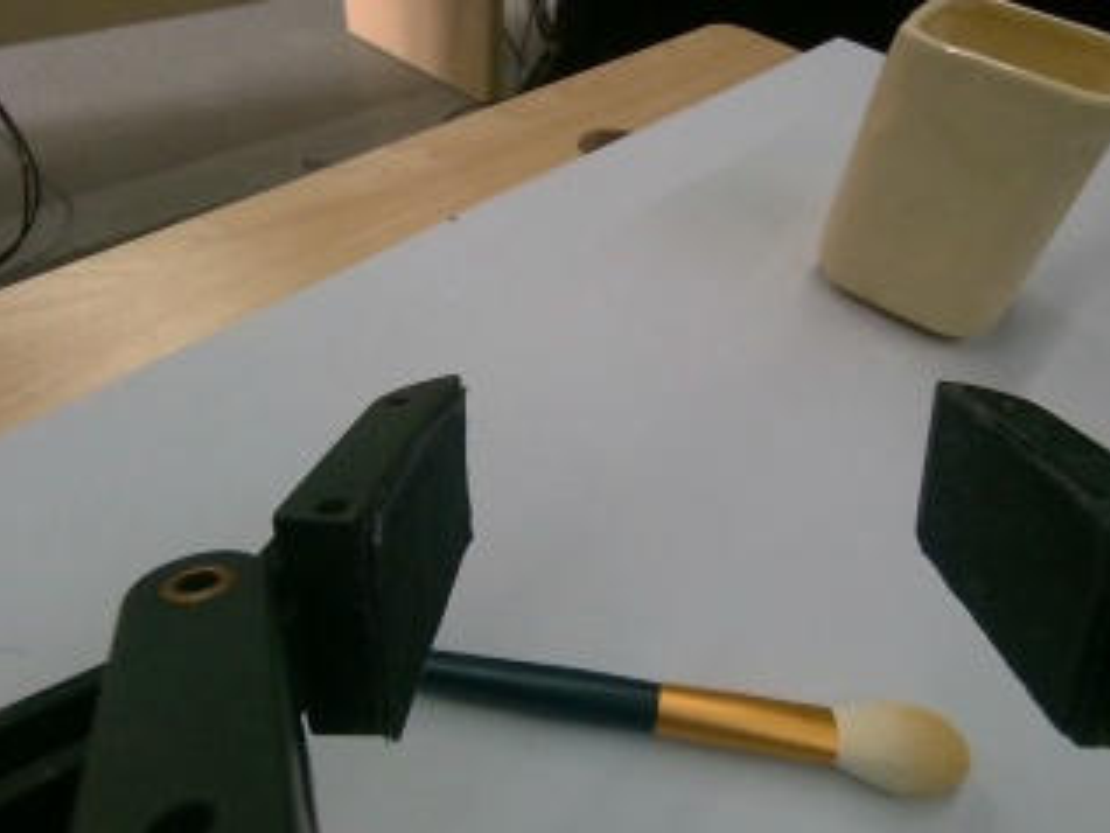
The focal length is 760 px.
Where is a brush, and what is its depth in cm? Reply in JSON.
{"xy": [891, 743], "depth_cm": 18.9}
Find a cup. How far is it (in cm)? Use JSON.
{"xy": [1010, 85], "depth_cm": 25.6}
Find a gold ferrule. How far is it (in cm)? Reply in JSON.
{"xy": [737, 722], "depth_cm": 19.2}
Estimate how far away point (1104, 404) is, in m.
0.317
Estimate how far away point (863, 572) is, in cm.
24.3
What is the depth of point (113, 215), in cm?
140.3
